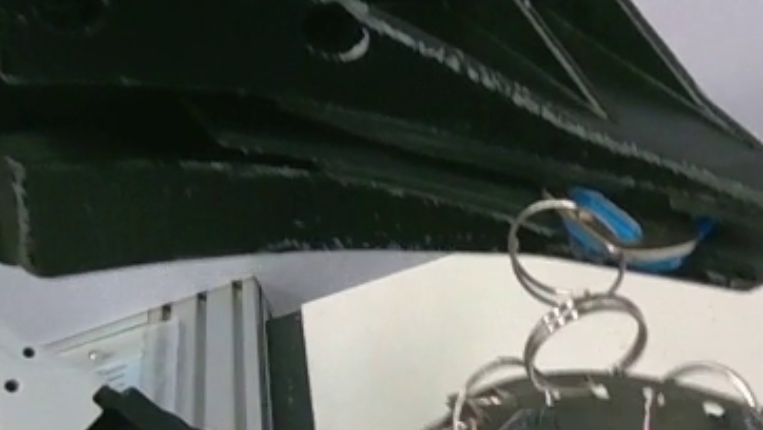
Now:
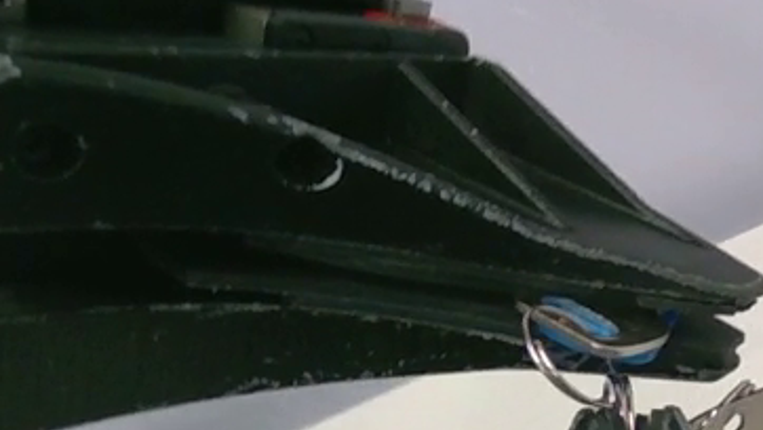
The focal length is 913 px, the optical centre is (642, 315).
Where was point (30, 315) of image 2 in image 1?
moved
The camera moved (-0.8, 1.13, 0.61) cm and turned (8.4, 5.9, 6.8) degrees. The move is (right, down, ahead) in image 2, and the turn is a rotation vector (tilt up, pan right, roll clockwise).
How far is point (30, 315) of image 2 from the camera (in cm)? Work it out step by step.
Match in image 1: it moved, so can't triangulate
Estimated depth ~ 12.3 cm
